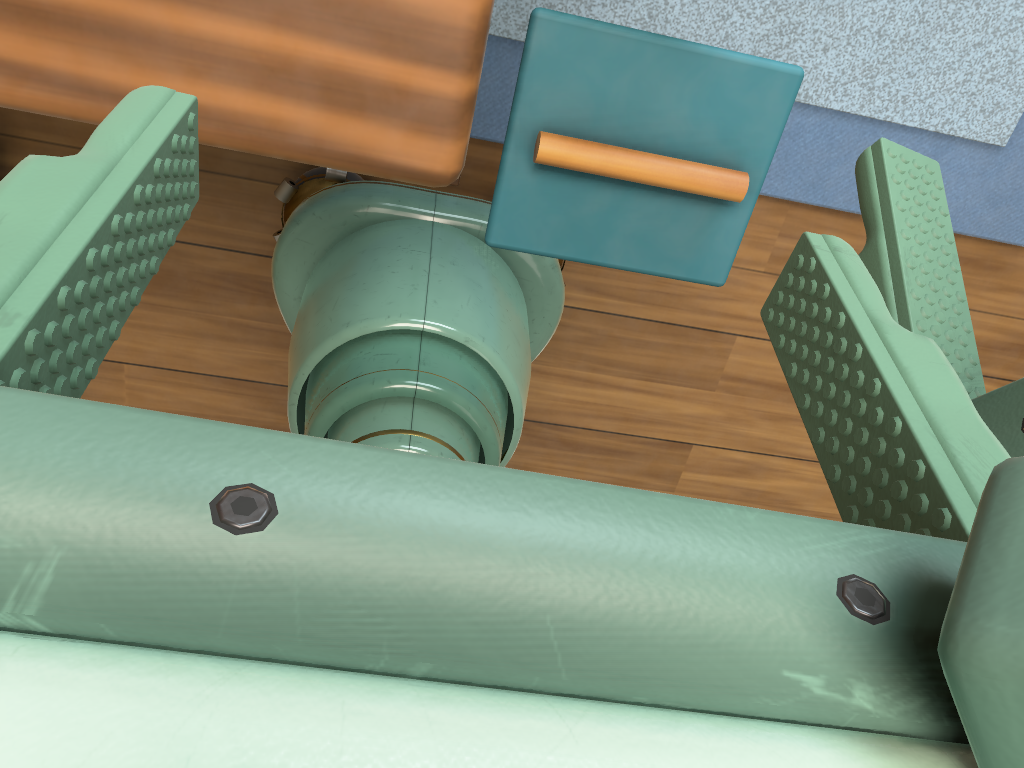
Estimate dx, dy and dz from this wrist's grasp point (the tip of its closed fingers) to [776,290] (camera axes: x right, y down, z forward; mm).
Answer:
(53, 13, 9)

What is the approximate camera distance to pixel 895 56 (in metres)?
1.351

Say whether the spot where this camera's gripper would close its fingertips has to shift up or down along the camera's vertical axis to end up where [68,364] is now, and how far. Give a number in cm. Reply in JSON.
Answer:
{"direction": "down", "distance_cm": 2.9}

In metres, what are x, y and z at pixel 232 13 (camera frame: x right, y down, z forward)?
(-0.200, -0.265, 0.577)

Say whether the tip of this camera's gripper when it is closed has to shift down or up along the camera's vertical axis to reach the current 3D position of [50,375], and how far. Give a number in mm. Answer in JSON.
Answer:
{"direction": "down", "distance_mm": 30}

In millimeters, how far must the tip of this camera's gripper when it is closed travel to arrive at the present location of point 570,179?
560

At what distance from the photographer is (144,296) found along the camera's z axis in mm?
1527

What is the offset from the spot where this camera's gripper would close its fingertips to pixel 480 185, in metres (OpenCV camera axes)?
(-0.056, -0.326, 1.302)

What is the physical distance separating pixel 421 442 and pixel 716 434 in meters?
1.040

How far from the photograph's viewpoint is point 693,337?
164.5 cm

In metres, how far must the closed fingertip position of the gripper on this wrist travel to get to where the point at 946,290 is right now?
0.109

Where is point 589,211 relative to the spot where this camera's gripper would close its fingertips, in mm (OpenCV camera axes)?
(69, -119, 555)

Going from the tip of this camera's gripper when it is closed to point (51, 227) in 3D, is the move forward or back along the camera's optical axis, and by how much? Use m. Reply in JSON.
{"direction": "back", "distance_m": 0.051}

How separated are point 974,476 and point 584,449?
1.685 metres

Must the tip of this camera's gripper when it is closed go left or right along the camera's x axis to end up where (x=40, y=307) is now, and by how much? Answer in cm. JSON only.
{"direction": "left", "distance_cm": 5.1}

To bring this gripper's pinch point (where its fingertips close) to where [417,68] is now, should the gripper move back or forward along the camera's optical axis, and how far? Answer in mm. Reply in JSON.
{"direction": "forward", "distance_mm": 454}

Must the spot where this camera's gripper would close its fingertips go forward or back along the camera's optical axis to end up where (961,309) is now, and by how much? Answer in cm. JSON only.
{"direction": "forward", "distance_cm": 3.7}

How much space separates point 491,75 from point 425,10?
79.0 centimetres

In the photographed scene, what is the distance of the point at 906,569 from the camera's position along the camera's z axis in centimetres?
7.1

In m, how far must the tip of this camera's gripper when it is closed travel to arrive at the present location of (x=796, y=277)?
0.056
